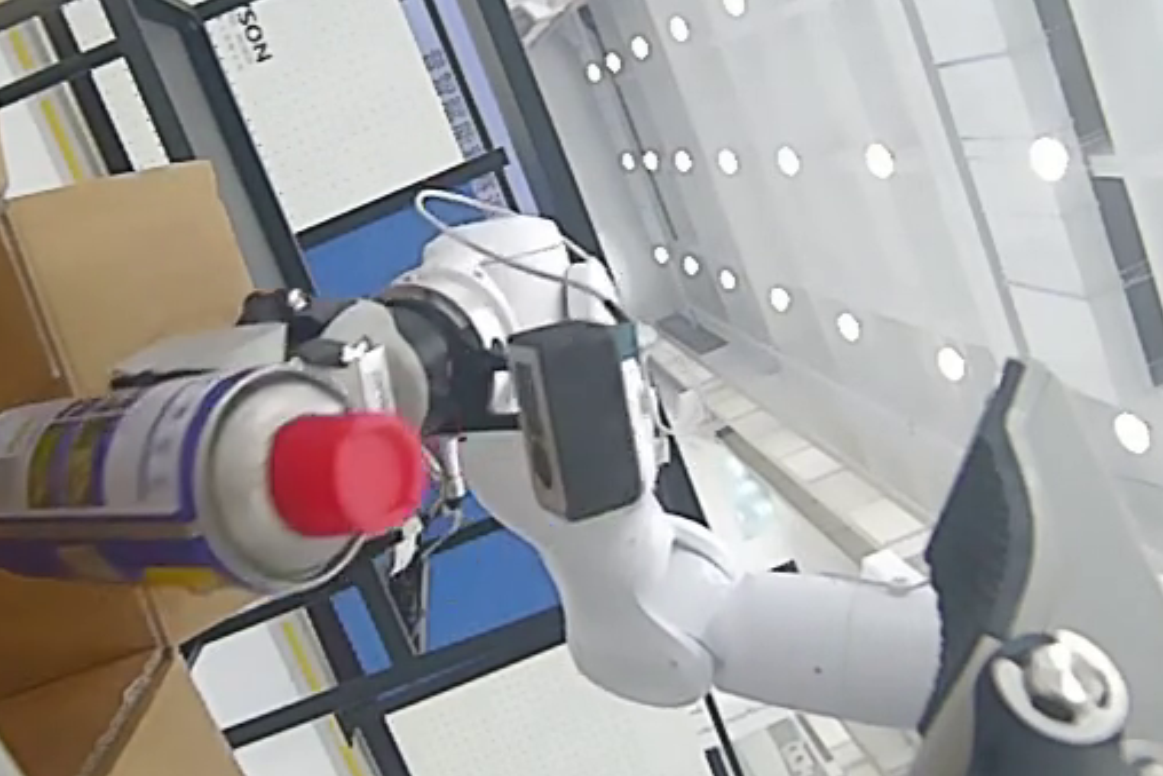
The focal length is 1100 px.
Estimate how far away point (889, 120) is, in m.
6.096
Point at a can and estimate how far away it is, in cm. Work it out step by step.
Location: (191, 479)
Opposite edges: (191, 376), (191, 587)
Span in pixels = 587 - 376 = 211 px
Actual span ≈ 5.8 cm
Distance = focal length · actual span / span in pixels = 1100 · 5.8 / 211 = 30.2 cm
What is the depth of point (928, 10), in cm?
550.3
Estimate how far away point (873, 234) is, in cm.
645.7
